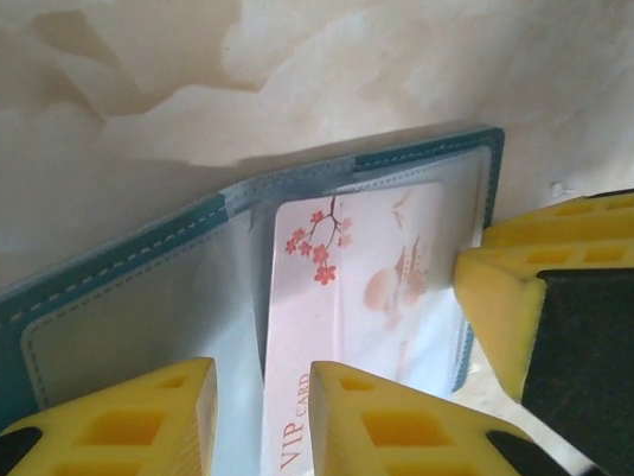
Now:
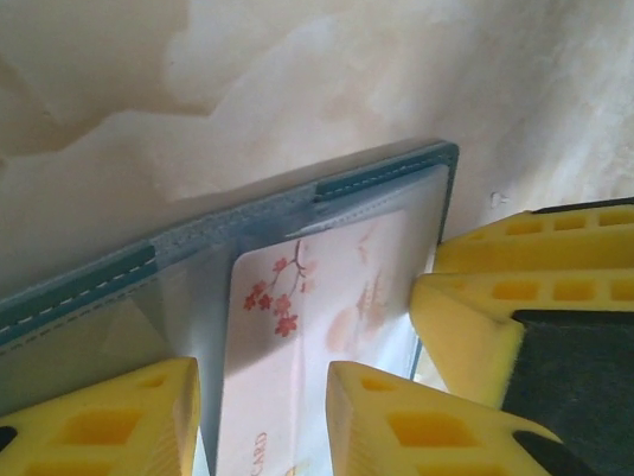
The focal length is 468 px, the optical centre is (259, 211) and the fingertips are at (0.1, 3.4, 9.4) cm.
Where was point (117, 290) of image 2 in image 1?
[182, 244]
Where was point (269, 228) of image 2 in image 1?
[310, 188]
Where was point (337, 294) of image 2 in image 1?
[374, 254]
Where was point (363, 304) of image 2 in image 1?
[401, 268]
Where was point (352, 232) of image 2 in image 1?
[386, 196]
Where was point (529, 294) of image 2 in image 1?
[560, 259]
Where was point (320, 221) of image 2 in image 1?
[355, 183]
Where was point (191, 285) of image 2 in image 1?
[246, 235]
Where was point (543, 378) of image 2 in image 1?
[567, 333]
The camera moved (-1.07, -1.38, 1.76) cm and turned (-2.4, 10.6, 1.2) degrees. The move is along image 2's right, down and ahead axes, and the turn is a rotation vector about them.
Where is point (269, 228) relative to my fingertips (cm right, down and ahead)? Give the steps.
In image 1: (310, 188)
Lens distortion: small
Corrected for the turn = (310, 188) rotated by (2.4, -10.6, -1.2) degrees = (222, 168)
Shift in y = 168 - 228 = -60 px
Pixels from centre = 168 - 211 = -43 px
Depth = (focal length · move down - pixels from centre · move ahead) / shift = (468 · (-1.38) - (-43) · 1.76) / (-60) = (-645.84 - (-75.68)) / (-60) = -570.16 / (-60) = 9.5 cm
Right of the camera = (x - centre x) · depth / focal length = (269 - 259) · 9.5 / 468 = 0.2 cm
Down from the camera = (y - centre y) · depth / focal length = (228 - 211) · 9.5 / 468 = 0.3 cm
Offset = (right, down, depth) - fingertips = (0.2, 0.3, 9.5) - (0.1, 3.4, 9.4) = (0.1, -3.1, 0.1) cm
Is that point where the fingertips would close? no
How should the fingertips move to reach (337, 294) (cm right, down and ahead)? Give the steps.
In image 1: (374, 254)
Lens distortion: small
Corrected for the turn = (374, 254) rotated by (2.4, -10.6, -1.2) degrees = (286, 232)
Shift in y = 232 - 294 = -62 px
Pixels from centre = 232 - 211 = 21 px
Depth = (focal length · move down - pixels from centre · move ahead) / shift = (468 · (-1.38) - 21 · 1.76) / (-62) = (-645.84 - 36.96) / (-62) = -682.8 / (-62) = 11.0 cm
Right of the camera = (x - centre x) · depth / focal length = (337 - 259) · 11.0 / 468 = 1.8 cm
Down from the camera = (y - centre y) · depth / focal length = (294 - 211) · 11.0 / 468 = 2.0 cm
Offset = (right, down, depth) - fingertips = (1.8, 2.0, 11.0) - (0.1, 3.4, 9.4) = (1.7, -1.4, 1.6) cm
Is that point where the fingertips would close? no
